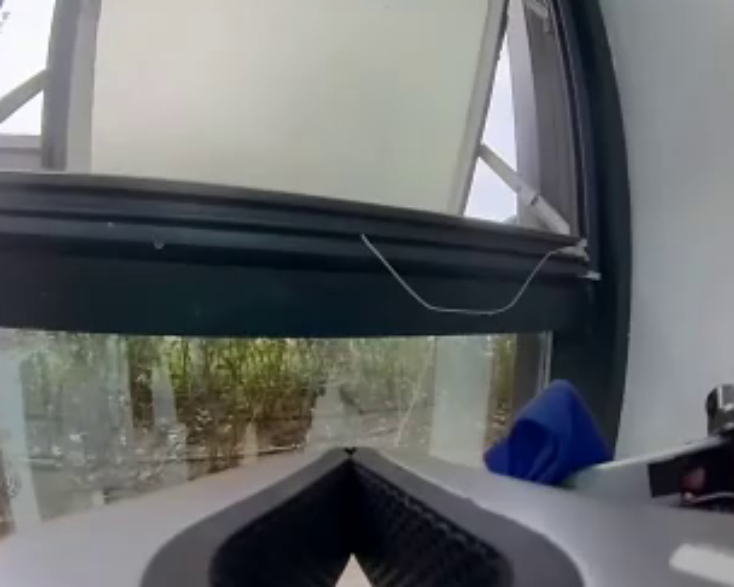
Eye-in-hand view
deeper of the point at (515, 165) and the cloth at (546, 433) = The point at (515, 165)
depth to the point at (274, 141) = 53.9 centimeters
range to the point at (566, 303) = 49.5 centimeters
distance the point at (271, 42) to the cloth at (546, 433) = 63.0 centimeters
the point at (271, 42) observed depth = 50.2 centimeters
